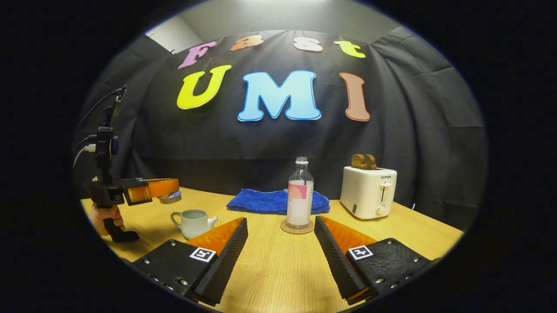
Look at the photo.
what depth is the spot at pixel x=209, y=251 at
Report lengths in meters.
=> About 0.063 meters.
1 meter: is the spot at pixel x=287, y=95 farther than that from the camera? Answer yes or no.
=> no
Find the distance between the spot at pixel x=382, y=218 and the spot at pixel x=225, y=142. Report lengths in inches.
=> approx 27.0 inches
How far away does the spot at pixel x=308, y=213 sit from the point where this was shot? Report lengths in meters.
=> Somewhere near 0.304 meters.
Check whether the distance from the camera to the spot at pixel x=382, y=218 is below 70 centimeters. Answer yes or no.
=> yes
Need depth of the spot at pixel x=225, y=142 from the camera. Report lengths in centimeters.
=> It's roughly 56.9 centimeters from the lens.
